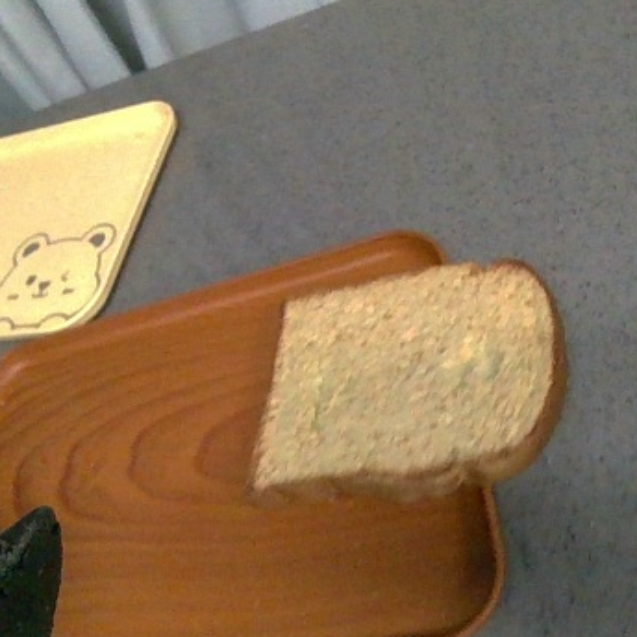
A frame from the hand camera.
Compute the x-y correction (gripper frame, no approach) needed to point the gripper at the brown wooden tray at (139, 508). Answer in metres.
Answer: 0.095m to the left and 0.185m down
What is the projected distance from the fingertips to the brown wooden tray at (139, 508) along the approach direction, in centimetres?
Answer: ~21.7cm
